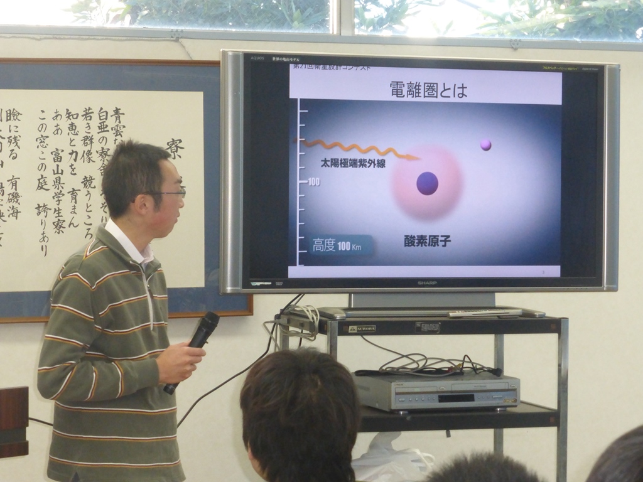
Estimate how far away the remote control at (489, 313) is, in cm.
546.0
